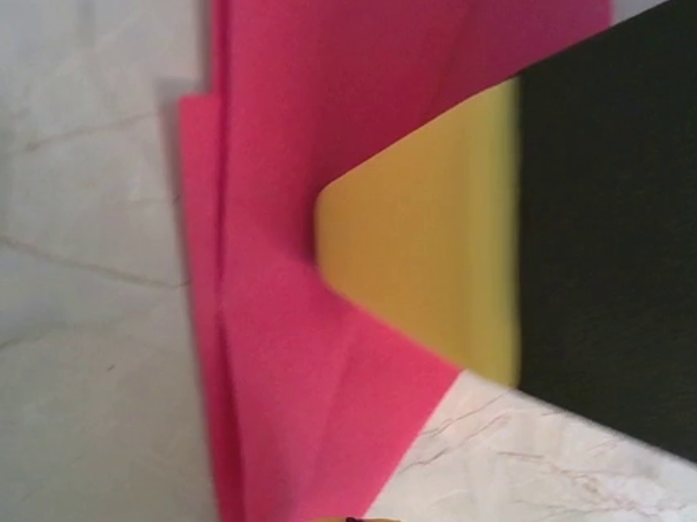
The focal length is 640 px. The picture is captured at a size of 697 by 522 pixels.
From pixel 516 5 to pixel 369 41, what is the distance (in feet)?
0.115

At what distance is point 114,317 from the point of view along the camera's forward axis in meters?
0.086

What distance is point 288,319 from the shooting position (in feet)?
0.334

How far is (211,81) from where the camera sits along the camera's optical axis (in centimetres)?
9.1

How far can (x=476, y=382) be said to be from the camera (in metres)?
0.130

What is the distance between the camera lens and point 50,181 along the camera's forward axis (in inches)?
3.16

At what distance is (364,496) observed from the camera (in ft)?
0.378

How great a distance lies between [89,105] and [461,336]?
5.5 cm

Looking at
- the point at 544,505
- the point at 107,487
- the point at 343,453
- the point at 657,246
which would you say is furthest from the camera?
the point at 544,505

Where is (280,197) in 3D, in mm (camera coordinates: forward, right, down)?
(99, -10, -10)

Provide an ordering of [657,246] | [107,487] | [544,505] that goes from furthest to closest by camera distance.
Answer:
[544,505]
[107,487]
[657,246]

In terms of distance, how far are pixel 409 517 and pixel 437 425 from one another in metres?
0.019

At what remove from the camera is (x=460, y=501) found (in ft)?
0.433

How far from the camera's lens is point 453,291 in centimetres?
7.5

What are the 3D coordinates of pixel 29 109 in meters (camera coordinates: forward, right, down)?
(0.078, -0.039, -0.018)

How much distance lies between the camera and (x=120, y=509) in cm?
8.9

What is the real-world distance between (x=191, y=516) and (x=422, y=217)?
0.059 meters

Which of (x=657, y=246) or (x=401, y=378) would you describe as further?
(x=401, y=378)

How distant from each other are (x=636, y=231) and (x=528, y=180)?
12 millimetres

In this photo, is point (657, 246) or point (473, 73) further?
point (473, 73)

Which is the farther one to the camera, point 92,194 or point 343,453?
point 343,453

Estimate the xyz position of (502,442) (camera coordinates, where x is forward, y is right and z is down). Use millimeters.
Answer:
(138, 34, 40)
